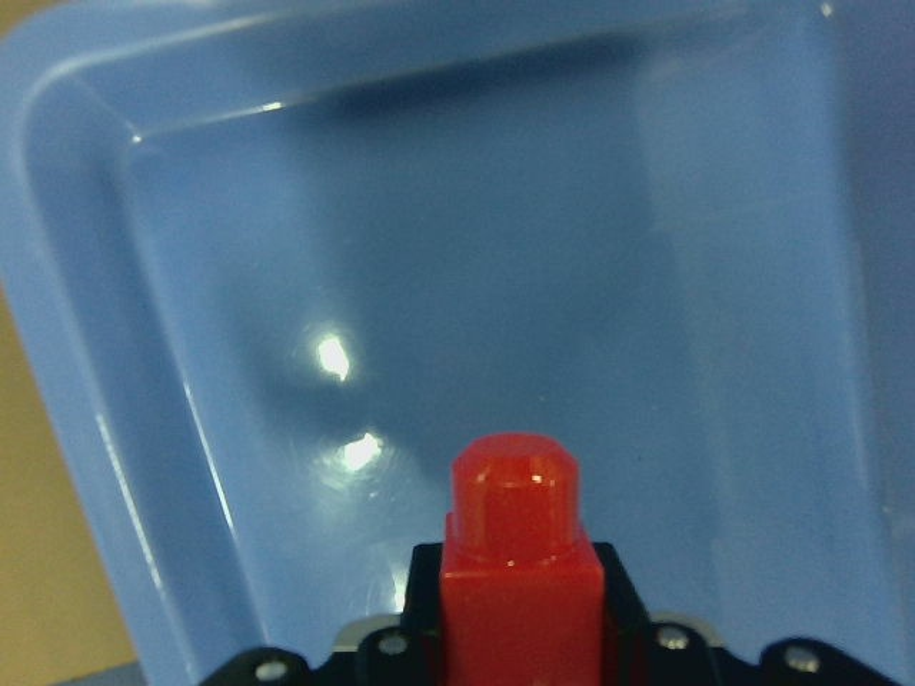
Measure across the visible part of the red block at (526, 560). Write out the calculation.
Physical size ≈ 3.0 cm
Endpoints: (443, 560), (596, 560)
Size in pixels = 596 - 443 = 153 px
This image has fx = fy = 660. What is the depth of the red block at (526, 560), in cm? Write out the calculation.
Depth = focal length * physical size / size in pixels = 660 * 3.0 / 153 = 12.9 cm
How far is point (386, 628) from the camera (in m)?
0.116
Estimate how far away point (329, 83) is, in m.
0.181
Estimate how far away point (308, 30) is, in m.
0.163
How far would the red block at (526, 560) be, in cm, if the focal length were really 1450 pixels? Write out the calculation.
Depth = focal length * physical size / size in pixels = 1450 * 3.0 / 153 = 28.4 cm
